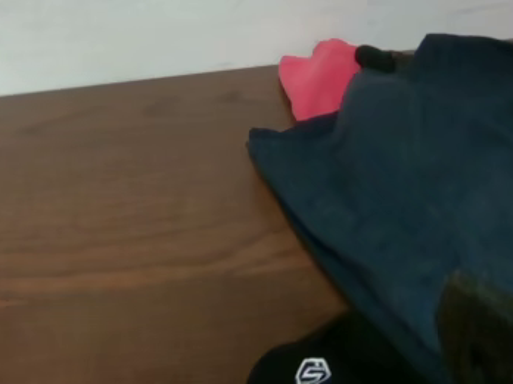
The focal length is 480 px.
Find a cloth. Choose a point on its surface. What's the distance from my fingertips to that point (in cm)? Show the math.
Where the fingertips would meet: pixel (196, 311), depth ≈ 9.5 cm
Cloth: pixel (317, 74), depth ≈ 49.5 cm
Forward = object depth - fingertip depth = 49.5 - 9.5 = 40.0 cm
Right of the fingertips ≈ 12.4 cm
Down from the fingertips ≈ -9.9 cm
Distance = sqrt(forward^2 + right^2 + down^2) = sqrt(40.0^2 + 12.4^2 + (-9.9)^2) = 43.0 cm
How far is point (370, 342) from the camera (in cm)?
23.7
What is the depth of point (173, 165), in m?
0.43
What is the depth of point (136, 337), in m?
0.28
